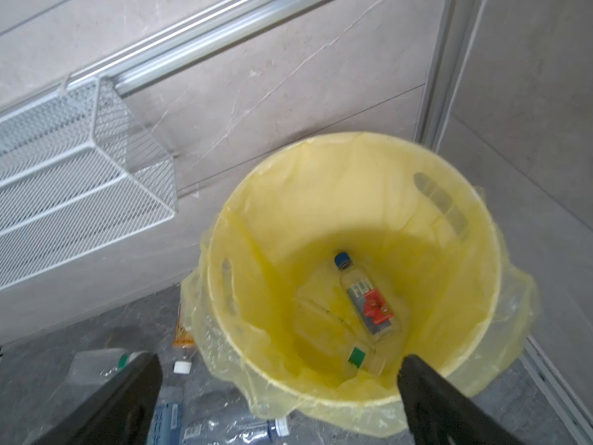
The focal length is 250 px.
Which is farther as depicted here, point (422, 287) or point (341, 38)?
point (422, 287)

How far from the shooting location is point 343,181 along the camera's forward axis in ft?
1.184

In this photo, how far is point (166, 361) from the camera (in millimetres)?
511

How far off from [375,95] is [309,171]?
0.181 metres

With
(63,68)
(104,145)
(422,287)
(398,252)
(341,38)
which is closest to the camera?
(104,145)

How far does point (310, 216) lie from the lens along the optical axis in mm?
413

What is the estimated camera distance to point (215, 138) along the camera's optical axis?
15.13 inches

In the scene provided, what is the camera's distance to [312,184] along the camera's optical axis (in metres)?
0.364

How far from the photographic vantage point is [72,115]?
27.0 centimetres

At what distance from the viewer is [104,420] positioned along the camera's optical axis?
0.188 ft

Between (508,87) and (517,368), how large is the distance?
37.8 centimetres

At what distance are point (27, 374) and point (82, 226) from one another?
531 millimetres

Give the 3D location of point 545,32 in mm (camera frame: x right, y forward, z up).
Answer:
(260, 283, 187)

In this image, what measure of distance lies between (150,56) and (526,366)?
66.2 centimetres

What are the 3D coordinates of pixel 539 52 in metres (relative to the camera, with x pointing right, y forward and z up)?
(0.266, 0.295, 0.175)

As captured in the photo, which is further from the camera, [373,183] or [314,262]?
[314,262]

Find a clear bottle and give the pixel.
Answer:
(367, 304)

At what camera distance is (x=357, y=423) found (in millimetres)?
174
